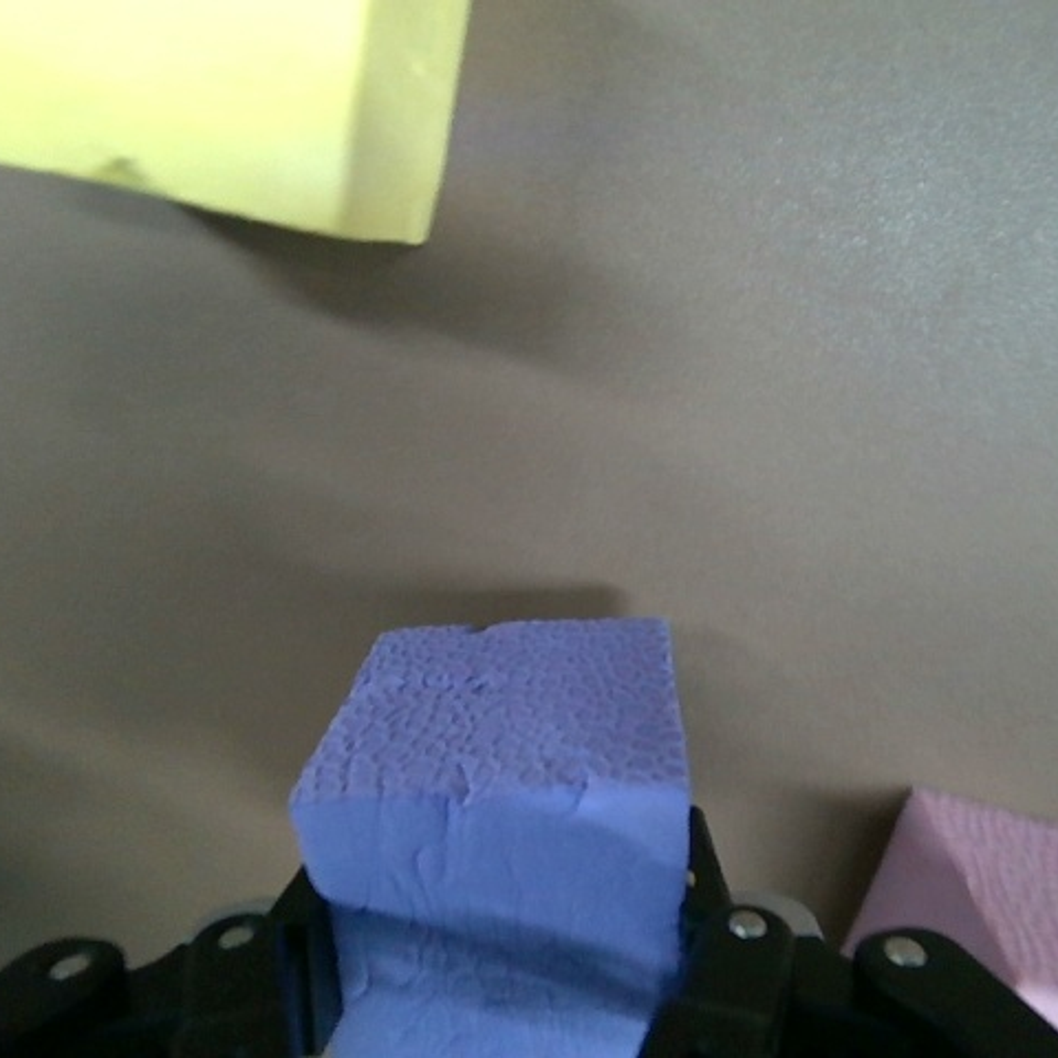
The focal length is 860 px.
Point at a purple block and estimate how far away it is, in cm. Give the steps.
Position in the image: (490, 799)
Edges: (301, 840), (686, 836)
Apparent size = √((686 − 301)² + (840 − 836)²) = 385 px
Actual size ≈ 5.2 cm
Distance from the camera = focal length × actual size ÷ apparent size = 860 × 5.2 ÷ 385 = 11.6 cm
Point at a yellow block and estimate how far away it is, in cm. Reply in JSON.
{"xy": [278, 111], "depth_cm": 10.3}
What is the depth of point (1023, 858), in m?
0.186
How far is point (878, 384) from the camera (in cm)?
17.0
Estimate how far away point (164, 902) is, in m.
0.220
